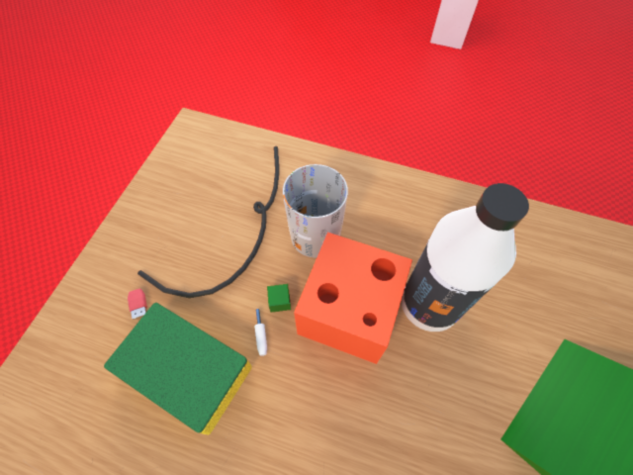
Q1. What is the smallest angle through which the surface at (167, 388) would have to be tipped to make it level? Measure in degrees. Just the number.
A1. 0

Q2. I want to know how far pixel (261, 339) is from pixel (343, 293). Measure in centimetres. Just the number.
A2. 10

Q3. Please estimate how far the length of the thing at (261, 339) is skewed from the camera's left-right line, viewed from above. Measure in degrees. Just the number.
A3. 79

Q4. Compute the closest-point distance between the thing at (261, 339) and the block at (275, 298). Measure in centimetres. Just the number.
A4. 1

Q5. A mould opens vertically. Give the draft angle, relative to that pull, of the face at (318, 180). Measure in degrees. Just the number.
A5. 1

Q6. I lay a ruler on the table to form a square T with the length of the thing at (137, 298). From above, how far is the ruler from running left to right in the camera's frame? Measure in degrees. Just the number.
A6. 21

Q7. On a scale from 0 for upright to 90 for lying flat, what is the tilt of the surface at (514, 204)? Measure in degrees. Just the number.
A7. 90

